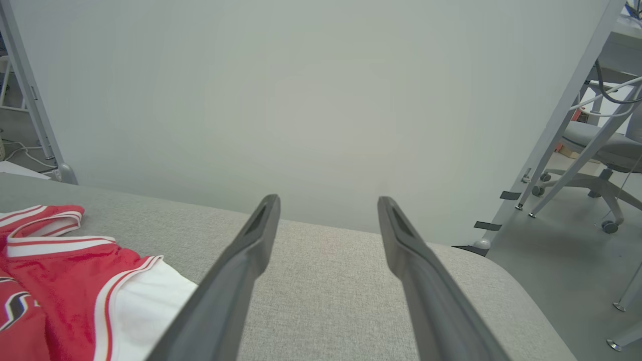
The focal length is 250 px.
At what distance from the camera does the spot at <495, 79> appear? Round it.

approximately 46 centimeters

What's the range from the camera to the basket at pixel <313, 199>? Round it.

I don't see any basket in this image.

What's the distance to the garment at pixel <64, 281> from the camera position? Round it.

approximately 23 centimeters

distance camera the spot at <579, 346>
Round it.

approximately 68 centimeters

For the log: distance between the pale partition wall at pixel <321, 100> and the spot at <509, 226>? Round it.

approximately 124 centimeters

